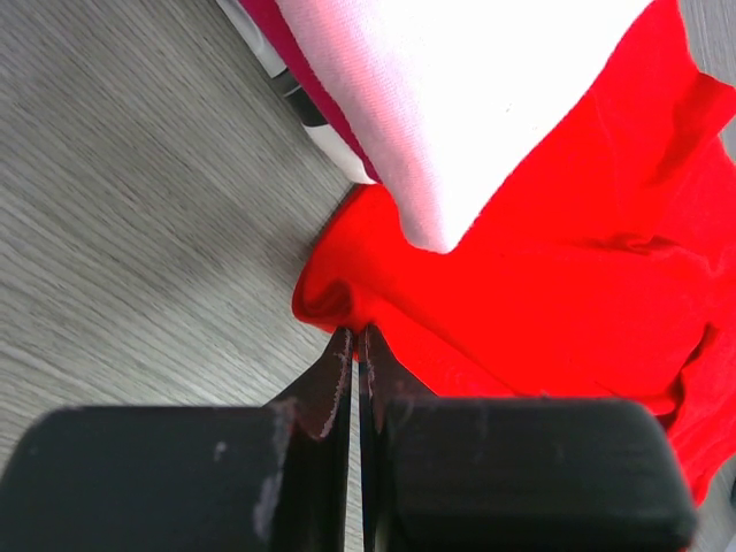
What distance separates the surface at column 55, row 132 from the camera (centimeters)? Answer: 13.2 centimeters or so.
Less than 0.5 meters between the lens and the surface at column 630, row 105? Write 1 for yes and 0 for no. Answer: 1
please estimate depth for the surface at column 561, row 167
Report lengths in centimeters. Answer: The depth is 24.0 centimeters.
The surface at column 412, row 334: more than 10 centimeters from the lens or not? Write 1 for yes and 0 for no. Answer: 1
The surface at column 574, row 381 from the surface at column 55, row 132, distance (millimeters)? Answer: I get 312 millimeters.
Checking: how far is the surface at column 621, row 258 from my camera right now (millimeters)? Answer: 288 millimeters.
